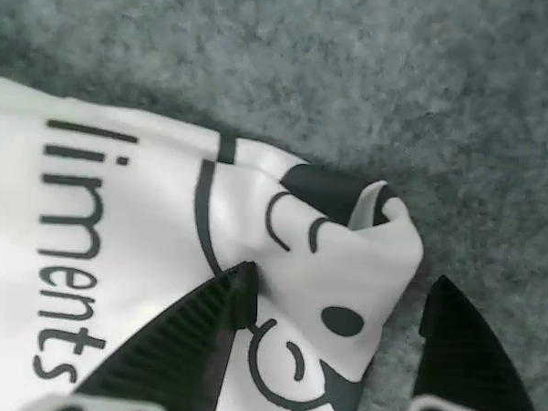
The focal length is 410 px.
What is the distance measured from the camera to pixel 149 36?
10.3cm

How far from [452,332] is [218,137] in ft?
0.244

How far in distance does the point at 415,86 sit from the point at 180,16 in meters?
0.061

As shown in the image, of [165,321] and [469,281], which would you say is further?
[469,281]

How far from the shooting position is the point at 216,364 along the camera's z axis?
0.099 meters

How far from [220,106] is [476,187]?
0.072 m

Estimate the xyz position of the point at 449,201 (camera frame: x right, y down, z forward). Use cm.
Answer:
(4.8, -0.1, 11.3)

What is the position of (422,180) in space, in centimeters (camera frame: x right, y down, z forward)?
(4.0, -0.7, 11.2)

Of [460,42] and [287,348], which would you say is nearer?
[460,42]

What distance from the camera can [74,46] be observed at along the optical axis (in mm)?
104

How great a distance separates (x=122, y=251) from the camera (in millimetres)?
112

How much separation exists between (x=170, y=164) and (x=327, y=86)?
1.75 inches

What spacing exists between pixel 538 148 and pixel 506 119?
0.040 feet

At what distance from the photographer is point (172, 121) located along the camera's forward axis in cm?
10.6

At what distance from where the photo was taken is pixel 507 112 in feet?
0.345

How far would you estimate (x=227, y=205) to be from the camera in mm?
108

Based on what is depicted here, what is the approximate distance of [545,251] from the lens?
4.58 inches

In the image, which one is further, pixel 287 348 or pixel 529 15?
pixel 287 348

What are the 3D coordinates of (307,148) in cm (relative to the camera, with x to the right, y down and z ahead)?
(0.9, -1.5, 11.0)

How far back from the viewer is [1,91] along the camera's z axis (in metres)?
0.105

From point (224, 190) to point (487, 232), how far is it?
2.93 inches
